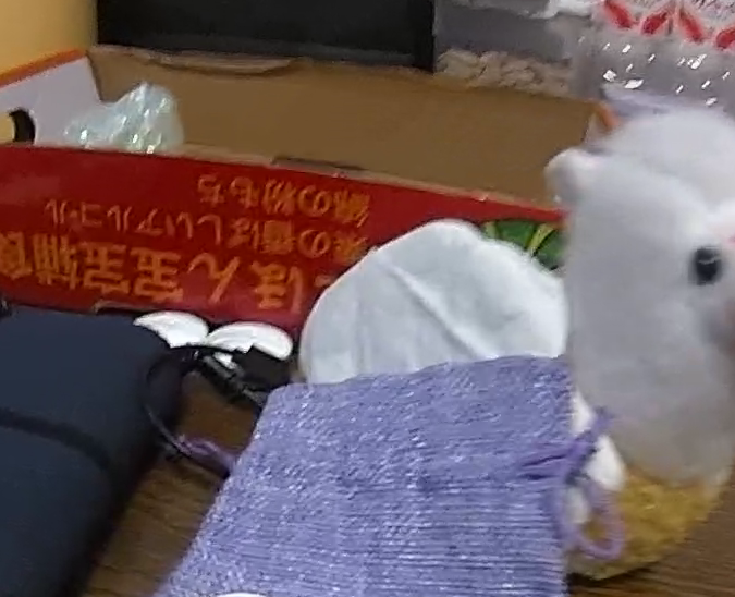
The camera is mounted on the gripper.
Say the depth of point (507, 235).
A. 109.3 cm
B. 25.4 cm
C. 12.3 cm
D. 52.7 cm
=> B.
Range to point (464, 588)?
A. 15.9 cm
B. 26.9 cm
=> A.
When you look at this photo, can you tell me which of the two, point (649, 108) or point (87, 138), is positioned farther away from the camera that took it?
A. point (87, 138)
B. point (649, 108)
=> B.
